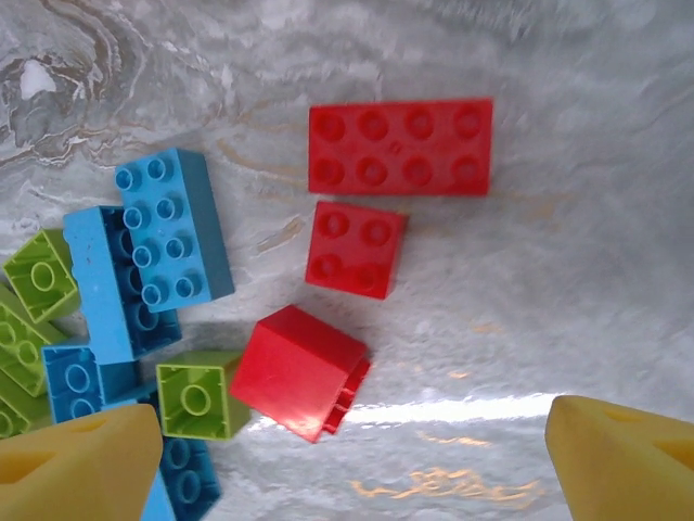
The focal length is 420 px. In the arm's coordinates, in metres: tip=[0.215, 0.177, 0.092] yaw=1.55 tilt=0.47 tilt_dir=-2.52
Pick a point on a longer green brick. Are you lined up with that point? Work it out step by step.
Longer green brick: at (23, 339)
Where the gripper would land: (409, 334)
Gap right in the picture ≈ -0.192 m
Gap up in the picture ≈ -0.010 m
Picture right, in the arm's axes = (cos(yaw), sin(yaw)) = (cos(1.55), sin(1.55)) = (0.021, 1.000)
Picture up, in the arm's axes = (-sin(yaw), cos(yaw)) = (-1.000, 0.021)
Move = gap right × picture right + gap up × picture up = -0.192 × (0.021, 1.000) + (-0.010) × (-1.000, 0.021) = (0.006, -0.192) m
New position = tip + move = (0.215, 0.177) + (0.006, -0.192) = (0.221, -0.015) m
Length of the move = √(0.006² + (-0.192)²) = 0.192 m
Lined up (within 0.02 m)? 0.192 ≥ 0.02, so no
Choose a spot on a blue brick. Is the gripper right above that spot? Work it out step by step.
Blue brick: at (171, 221)
Where the gripper would land: (409, 334)
Gap right in the picture ≈ -0.092 m
Gap up in the picture ≈ 0.047 m
Picture right, in the arm's axes = (cos(yaw), sin(yaw)) = (cos(1.55), sin(1.55)) = (0.021, 1.000)
Picture up, in the arm's axes = (-sin(yaw), cos(yaw)) = (-1.000, 0.021)
Move = gap right × picture right + gap up × picture up = -0.092 × (0.021, 1.000) + 0.047 × (-1.000, 0.021) = (-0.049, -0.091) m
New position = tip + move = (0.215, 0.177) + (-0.049, -0.091) = (0.166, 0.086) m
Length of the move = √((-0.049)² + (-0.091)²) = 0.103 m
Lined up (within 0.02 m)? 0.103 ≥ 0.02, so no
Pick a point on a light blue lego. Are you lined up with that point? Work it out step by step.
Light blue lego: at (82, 388)
Where the gripper would land: (409, 334)
Gap right in the picture ≈ -0.142 m
Gap up in the picture ≈ -0.026 m
Picture right, in the arm's axes = (cos(yaw), sin(yaw)) = (cos(1.55), sin(1.55)) = (0.021, 1.000)
Picture up, in the arm's axes = (-sin(yaw), cos(yaw)) = (-1.000, 0.021)
Move = gap right × picture right + gap up × picture up = -0.142 × (0.021, 1.000) + (-0.026) × (-1.000, 0.021) = (0.023, -0.143) m
New position = tip + move = (0.215, 0.177) + (0.023, -0.143) = (0.238, 0.034) m
Length of the move = √(0.023² + (-0.143)²) = 0.145 m
Lined up (within 0.02 m)? 0.145 ≥ 0.02, so no
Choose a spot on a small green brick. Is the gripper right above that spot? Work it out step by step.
Small green brick: at (198, 407)
Where the gripper would land: (409, 334)
Gap right in the picture ≈ -0.084 m
Gap up in the picture ≈ -0.031 m
Picture right, in the arm's axes = (cos(yaw), sin(yaw)) = (cos(1.55), sin(1.55)) = (0.021, 1.000)
Picture up, in the arm's axes = (-sin(yaw), cos(yaw)) = (-1.000, 0.021)
Move = gap right × picture right + gap up × picture up = -0.084 × (0.021, 1.000) + (-0.031) × (-1.000, 0.021) = (0.029, -0.085) m
New position = tip + move = (0.215, 0.177) + (0.029, -0.085) = (0.244, 0.092) m
Length of the move = √(0.029² + (-0.085)²) = 0.090 m
Lined up (within 0.02 m)? 0.090 ≥ 0.02, so no
